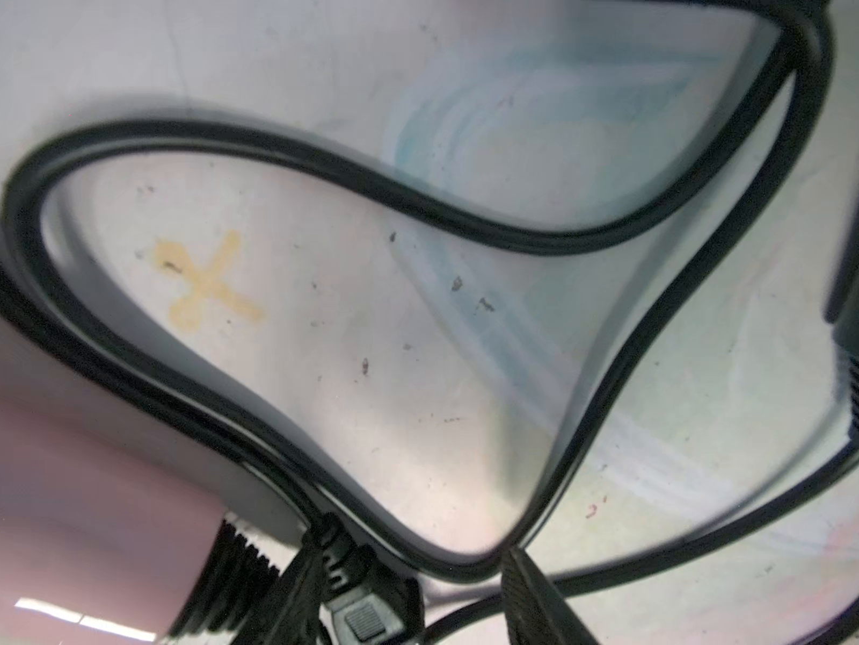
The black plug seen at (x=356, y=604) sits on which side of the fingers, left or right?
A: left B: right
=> A
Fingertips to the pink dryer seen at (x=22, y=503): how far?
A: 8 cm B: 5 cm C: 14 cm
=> A
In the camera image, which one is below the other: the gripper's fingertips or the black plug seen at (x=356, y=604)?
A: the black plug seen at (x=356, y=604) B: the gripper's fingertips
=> A
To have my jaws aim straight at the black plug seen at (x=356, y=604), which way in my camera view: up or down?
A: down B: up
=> A
